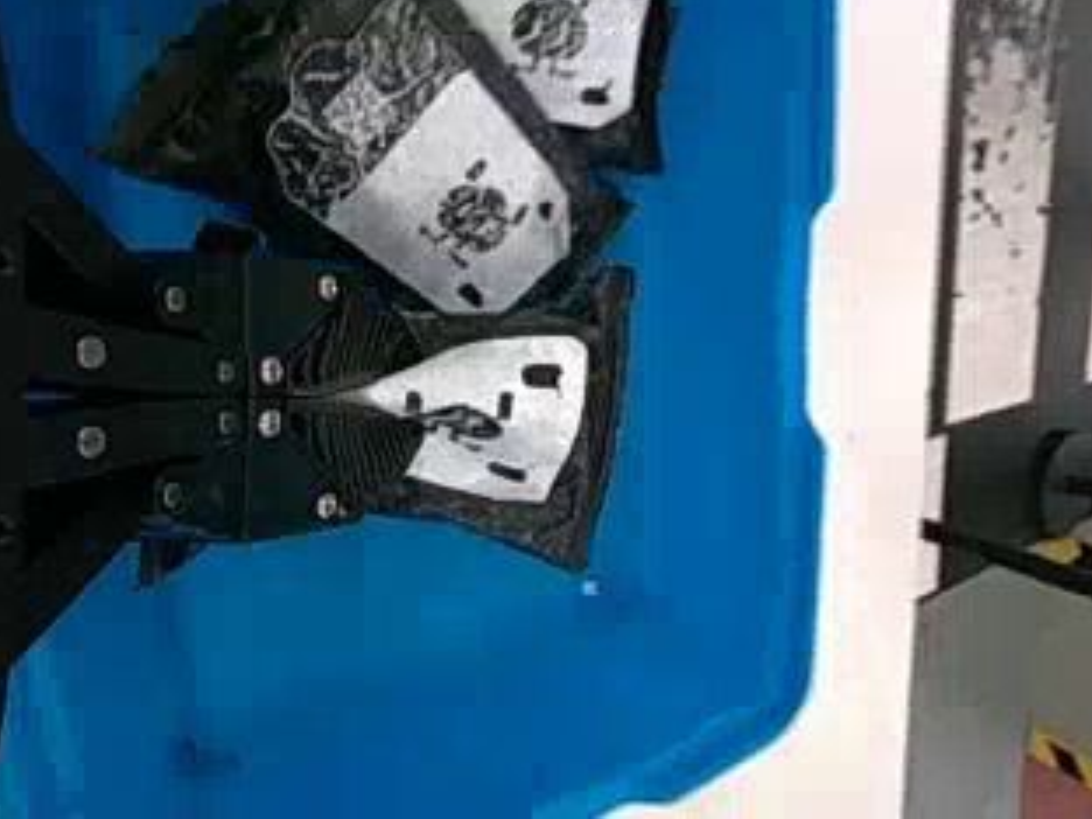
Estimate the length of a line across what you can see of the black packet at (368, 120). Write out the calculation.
Actual size ≈ 12.1 cm
Opposite edges: (192, 32), (605, 239)
Apparent size = √((605 − 192)² + (239 − 32)²) = 462 px
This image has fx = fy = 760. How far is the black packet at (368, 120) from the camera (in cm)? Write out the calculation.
Distance from the camera = focal length × actual size ÷ apparent size = 760 × 12.1 ÷ 462 = 19.9 cm
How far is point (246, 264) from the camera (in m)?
0.134
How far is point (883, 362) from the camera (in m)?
0.412
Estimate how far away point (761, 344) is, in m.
0.273
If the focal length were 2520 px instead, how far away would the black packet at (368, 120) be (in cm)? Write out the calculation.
Distance from the camera = focal length × actual size ÷ apparent size = 2520 × 12.1 ÷ 462 = 66.0 cm
